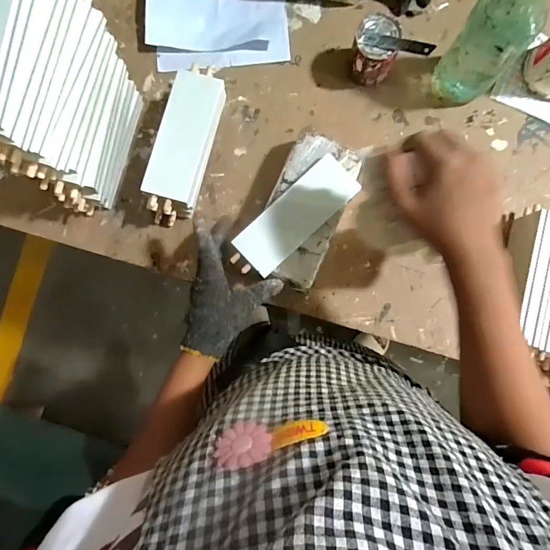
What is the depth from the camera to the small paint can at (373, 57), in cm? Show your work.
Edge pixels: (381, 13), (367, 86)
Real size across the line of sight ≈ 10.7 cm
Size in pixels = √((381 − 367)² + (86 − 13)²) = 74 px
Focal length ≈ 380 px
Distance from the camera = focal length × real size ÷ size in pixels = 380 × 10.7 ÷ 74 = 54.9 cm
